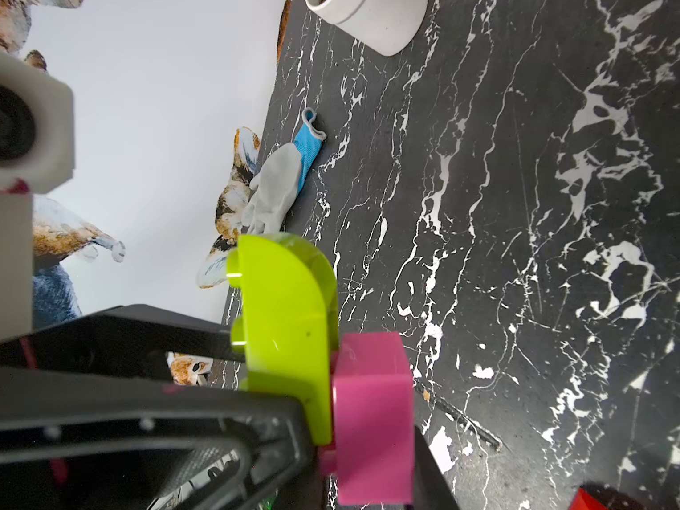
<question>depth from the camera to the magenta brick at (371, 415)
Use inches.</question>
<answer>Estimated at 2.9 in.</answer>
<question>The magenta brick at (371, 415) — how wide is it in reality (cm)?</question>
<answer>Just about 2.0 cm.</answer>
